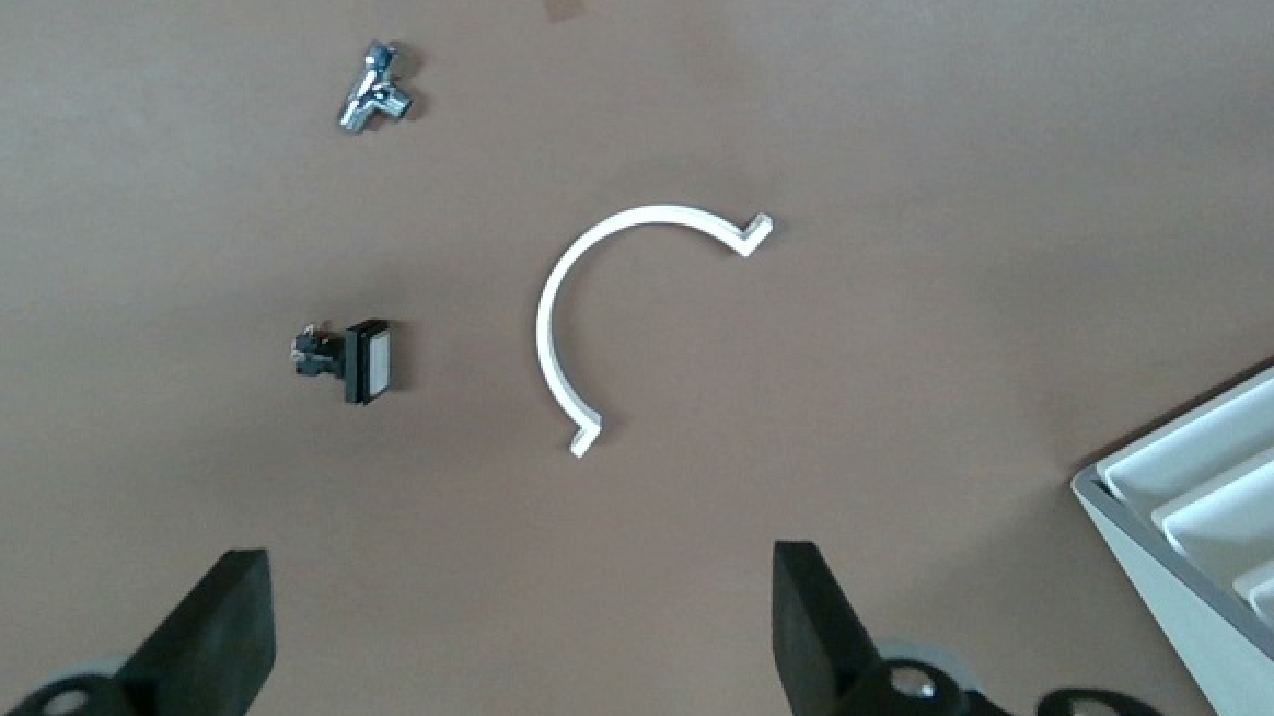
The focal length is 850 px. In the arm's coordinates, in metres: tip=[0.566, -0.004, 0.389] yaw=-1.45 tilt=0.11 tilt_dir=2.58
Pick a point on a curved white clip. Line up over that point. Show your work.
Curved white clip: at (740, 241)
Going straight down, the gripper lands at: (607, 233)
Error right in the picture ≈ 0.084 m
Error up in the picture ≈ -0.004 m
Picture right, in the arm's axes = (cos(yaw), sin(yaw)) = (cos(-1.45), sin(-1.45)) = (0.121, -0.993)
Picture up, in the arm's axes = (-sin(yaw), cos(yaw)) = (0.993, 0.121)
Move = error right * picture right + error up * picture up = 0.084 * (0.121, -0.993) + (-0.004) * (0.993, 0.121) = (0.006, -0.084) m
Target = tip + move = (0.566, -0.004) + (0.006, -0.084) = (0.572, -0.088) m
Distance to move = sqrt(0.006^2 + (-0.084)^2) = 0.084 m
Lined up to begin with (within 0.02 m)? 0.084 >= 0.02, so no
